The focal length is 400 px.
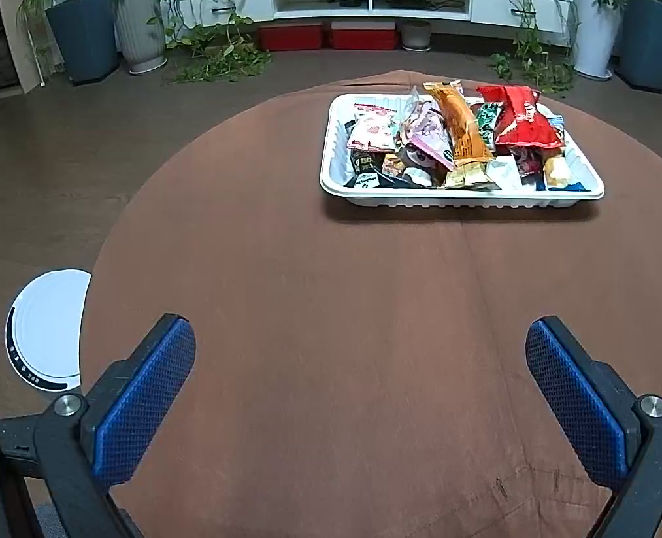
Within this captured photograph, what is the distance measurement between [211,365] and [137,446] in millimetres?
199

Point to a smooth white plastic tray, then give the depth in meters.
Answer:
(457, 195), 0.335 meters

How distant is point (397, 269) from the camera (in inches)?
12.60

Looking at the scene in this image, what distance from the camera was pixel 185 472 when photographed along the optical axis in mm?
218

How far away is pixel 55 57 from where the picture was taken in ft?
6.542

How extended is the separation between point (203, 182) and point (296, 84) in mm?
1429

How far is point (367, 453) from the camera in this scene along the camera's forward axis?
0.741 ft

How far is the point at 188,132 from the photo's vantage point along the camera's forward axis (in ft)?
4.749

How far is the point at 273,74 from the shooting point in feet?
5.683

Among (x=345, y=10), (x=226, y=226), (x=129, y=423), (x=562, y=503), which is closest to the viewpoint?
(x=129, y=423)

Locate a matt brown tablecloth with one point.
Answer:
(372, 341)

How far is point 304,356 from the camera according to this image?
0.273 metres

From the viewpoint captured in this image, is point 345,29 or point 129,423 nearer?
point 129,423

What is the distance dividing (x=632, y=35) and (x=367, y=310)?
2269mm

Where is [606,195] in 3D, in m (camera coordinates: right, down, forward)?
(0.298, -0.069, 0.360)

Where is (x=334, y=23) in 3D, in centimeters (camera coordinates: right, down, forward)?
(0.4, -123.5, 178.7)

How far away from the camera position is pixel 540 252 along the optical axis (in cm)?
31.8

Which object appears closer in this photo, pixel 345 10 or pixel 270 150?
pixel 270 150

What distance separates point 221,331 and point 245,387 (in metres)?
0.049
